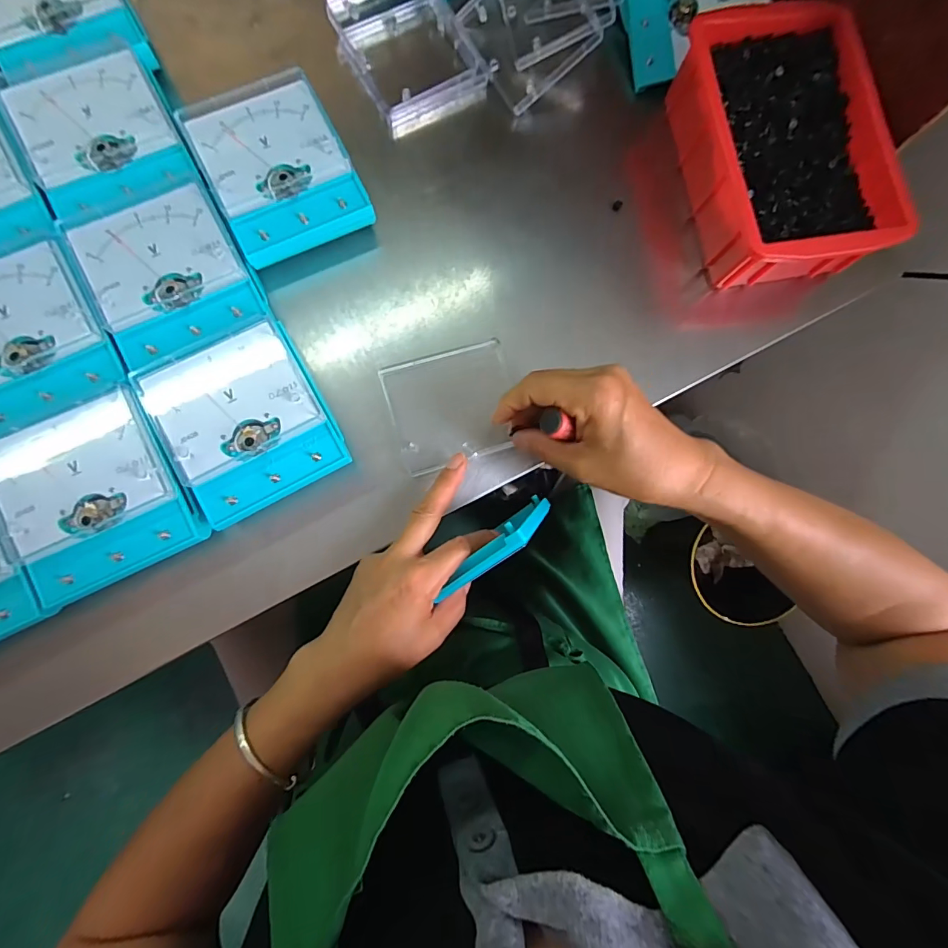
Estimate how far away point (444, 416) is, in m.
0.337
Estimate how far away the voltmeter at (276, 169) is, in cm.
33.7
